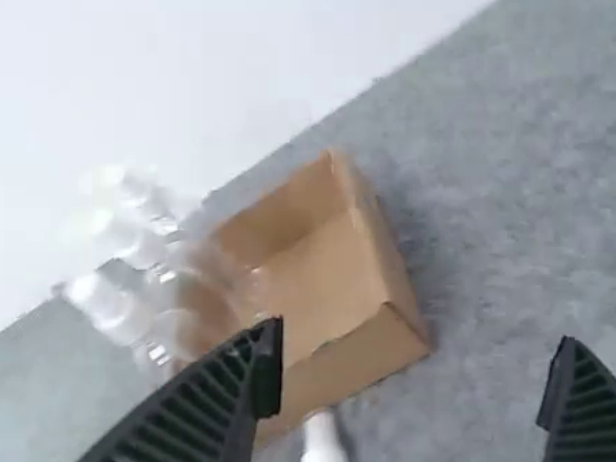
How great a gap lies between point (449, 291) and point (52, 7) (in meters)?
0.373

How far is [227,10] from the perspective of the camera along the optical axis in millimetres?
501

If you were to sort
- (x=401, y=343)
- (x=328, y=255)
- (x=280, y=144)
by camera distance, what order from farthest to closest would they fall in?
(x=280, y=144), (x=328, y=255), (x=401, y=343)

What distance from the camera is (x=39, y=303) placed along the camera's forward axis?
733mm

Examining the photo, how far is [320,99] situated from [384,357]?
0.305 m

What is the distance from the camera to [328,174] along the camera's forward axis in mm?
445

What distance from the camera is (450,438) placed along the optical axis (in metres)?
0.301

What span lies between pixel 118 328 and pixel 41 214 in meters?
0.322

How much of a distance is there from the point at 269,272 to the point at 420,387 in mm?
182

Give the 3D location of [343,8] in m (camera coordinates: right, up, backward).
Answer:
(0.029, 0.182, -0.507)

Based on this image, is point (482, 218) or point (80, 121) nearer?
point (482, 218)

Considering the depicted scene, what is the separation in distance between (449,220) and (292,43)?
23.1 cm

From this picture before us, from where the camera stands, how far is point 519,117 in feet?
1.282

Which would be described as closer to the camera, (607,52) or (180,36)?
(607,52)

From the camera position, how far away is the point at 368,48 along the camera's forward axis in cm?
53.0

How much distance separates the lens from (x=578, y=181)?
333 millimetres

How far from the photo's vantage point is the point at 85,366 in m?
0.606

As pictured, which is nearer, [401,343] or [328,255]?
[401,343]

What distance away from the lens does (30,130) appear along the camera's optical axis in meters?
0.570

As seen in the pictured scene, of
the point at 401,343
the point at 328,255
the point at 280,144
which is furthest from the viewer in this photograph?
the point at 280,144

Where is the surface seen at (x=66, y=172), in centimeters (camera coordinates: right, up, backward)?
(-22.9, 5.6, -60.5)

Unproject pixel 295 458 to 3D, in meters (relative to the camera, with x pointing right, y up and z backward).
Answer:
(-0.007, -0.131, -0.356)

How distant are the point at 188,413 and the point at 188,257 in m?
0.342
